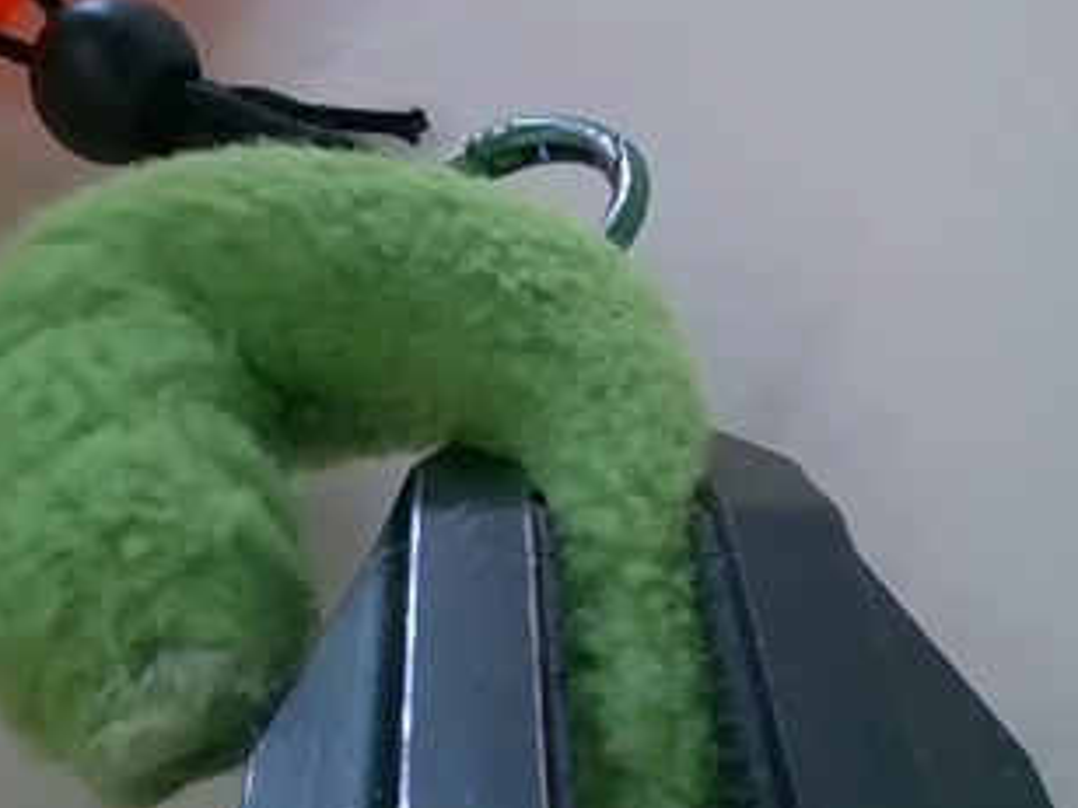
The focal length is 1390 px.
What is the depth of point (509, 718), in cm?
6.2
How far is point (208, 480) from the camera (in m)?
0.077
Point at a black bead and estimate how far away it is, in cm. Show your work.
Location: (110, 61)
Edges: (33, 50), (175, 100)
Size in pixels = √((175 - 33)² + (100 - 50)²) = 151 px
Real size ≈ 1.5 cm
Depth = focal length × real size / size in pixels = 1390 × 1.5 / 151 = 13.8 cm
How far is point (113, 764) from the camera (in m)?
0.070
